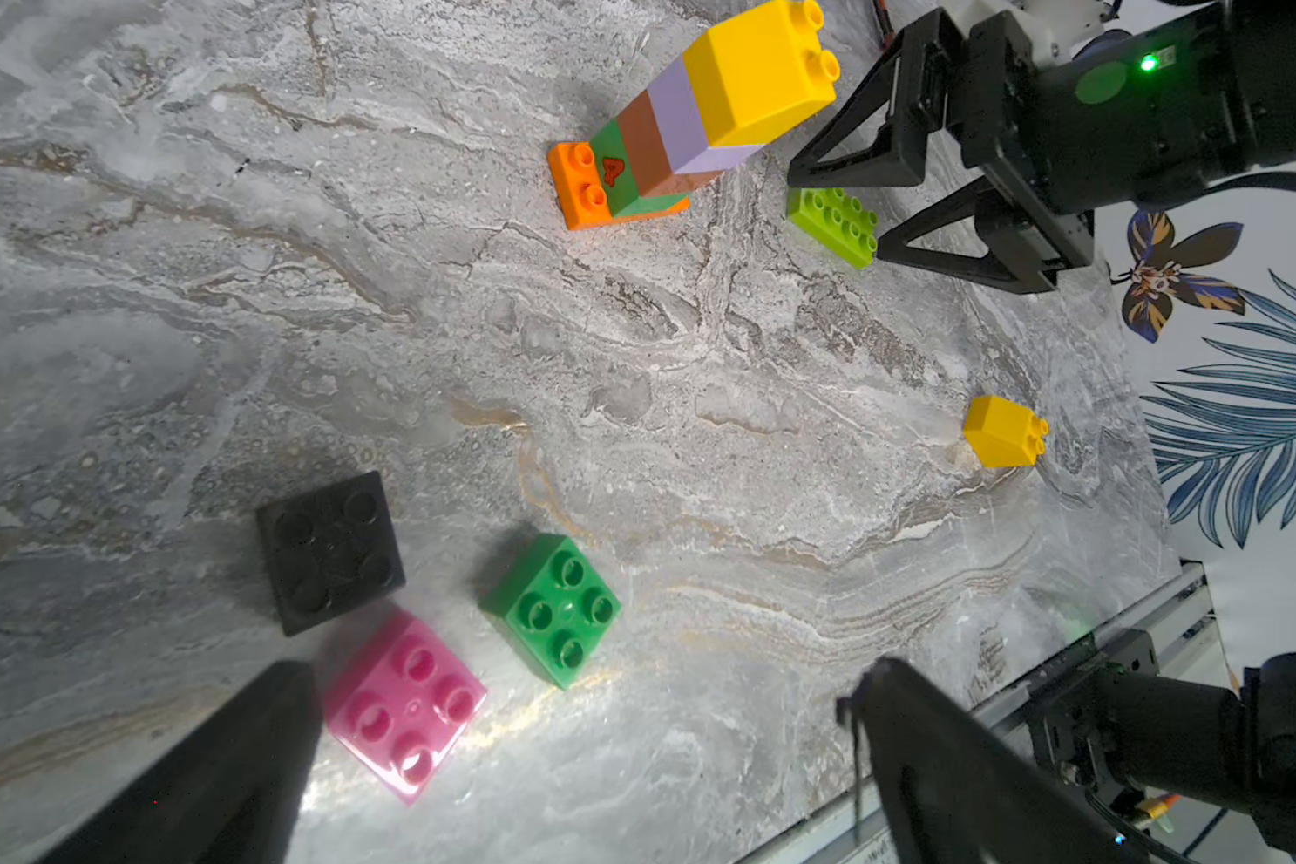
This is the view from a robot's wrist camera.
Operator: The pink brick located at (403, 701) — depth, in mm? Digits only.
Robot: 161
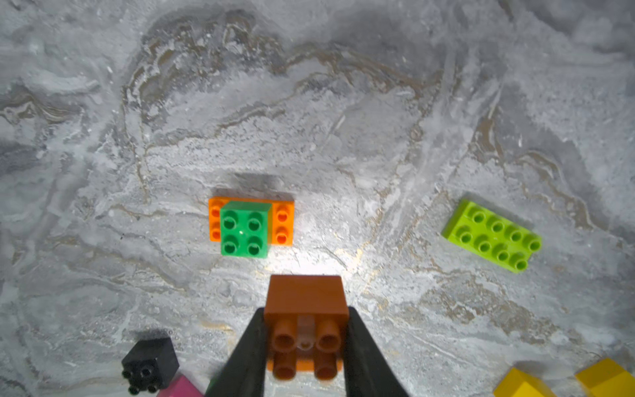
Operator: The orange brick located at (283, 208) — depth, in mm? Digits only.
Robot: 164
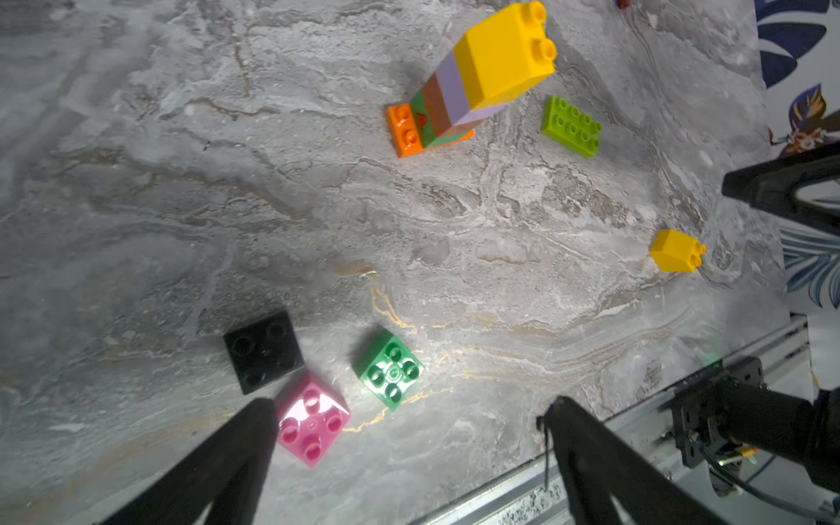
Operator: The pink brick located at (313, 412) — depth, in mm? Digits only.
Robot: 161
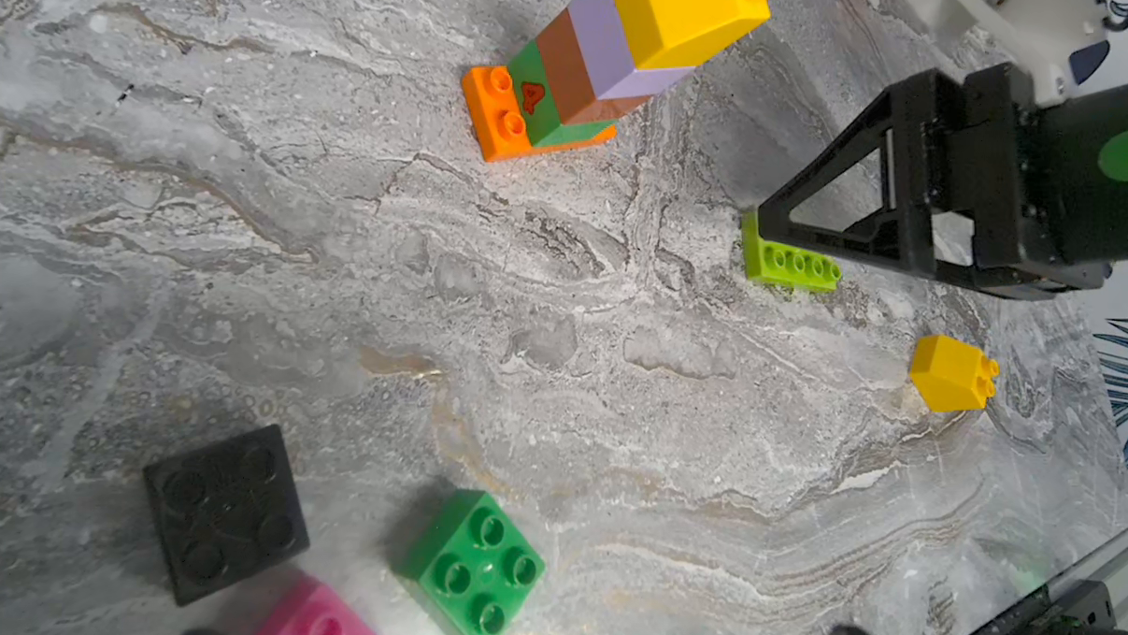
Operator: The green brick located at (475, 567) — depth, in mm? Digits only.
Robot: 186
